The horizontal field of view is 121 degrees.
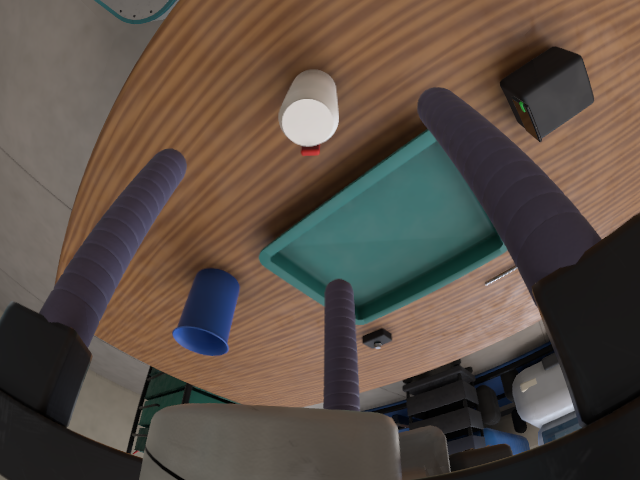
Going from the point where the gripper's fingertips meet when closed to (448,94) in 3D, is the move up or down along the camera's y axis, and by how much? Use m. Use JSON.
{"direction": "up", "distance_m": 0.027}

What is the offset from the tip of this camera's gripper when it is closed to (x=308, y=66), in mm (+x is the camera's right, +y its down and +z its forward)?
(-7, -141, 115)

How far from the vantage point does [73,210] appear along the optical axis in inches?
14.74

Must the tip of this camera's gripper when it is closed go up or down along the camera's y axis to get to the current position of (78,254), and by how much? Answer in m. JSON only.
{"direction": "down", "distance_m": 0.027}

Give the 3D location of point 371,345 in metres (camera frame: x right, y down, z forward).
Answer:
(0.101, 0.206, 0.563)

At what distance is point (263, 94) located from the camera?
0.274 m

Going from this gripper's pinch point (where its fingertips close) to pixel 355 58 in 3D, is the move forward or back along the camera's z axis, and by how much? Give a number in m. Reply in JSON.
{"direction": "forward", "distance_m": 0.108}

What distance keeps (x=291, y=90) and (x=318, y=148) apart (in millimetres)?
51

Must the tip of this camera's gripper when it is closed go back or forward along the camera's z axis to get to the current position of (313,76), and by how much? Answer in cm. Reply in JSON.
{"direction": "forward", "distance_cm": 9.1}

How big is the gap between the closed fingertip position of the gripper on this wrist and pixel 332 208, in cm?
19.3

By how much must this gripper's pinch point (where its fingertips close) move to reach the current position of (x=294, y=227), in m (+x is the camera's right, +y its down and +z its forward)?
(-0.026, 0.008, 0.211)

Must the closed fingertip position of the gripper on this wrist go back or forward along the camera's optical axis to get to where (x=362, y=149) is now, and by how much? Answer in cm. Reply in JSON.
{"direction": "forward", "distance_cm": 17.4}

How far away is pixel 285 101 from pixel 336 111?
3.7 centimetres

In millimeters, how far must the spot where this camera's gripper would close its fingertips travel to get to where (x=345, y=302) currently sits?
63

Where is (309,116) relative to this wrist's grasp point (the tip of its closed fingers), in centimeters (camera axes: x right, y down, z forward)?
(-0.4, -6.2, 5.8)

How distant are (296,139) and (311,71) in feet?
0.298

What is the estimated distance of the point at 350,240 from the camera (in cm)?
39.8

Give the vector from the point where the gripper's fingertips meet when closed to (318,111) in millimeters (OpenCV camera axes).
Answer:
(2, -65, 56)

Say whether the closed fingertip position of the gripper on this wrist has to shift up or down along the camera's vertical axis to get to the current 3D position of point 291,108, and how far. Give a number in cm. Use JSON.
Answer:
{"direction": "up", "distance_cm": 6.7}

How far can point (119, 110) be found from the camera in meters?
0.275
